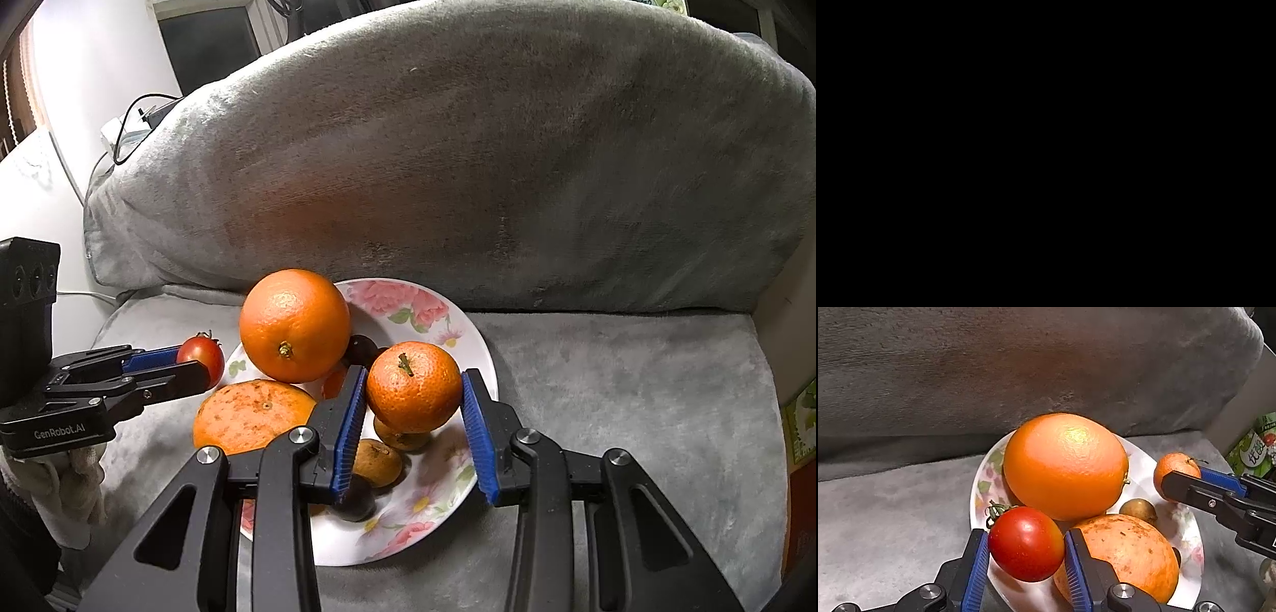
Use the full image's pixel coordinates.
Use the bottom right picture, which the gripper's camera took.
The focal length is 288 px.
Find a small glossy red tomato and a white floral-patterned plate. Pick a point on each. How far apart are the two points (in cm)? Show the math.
Small glossy red tomato: at (1026, 544), depth ~ 10.8 cm
White floral-patterned plate: at (1190, 541), depth ~ 19.7 cm
Difference across the image ~ 13.4 cm
Depth difference = 19.7 - 10.8 = 8.9 cm
Distance = sqrt(difference across the image**2 + depth difference**2) = sqrt(13.4**2 + 8.9**2) = 16.1 cm
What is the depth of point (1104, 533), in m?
0.138
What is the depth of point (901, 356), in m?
0.125
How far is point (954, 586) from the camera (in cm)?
8.3
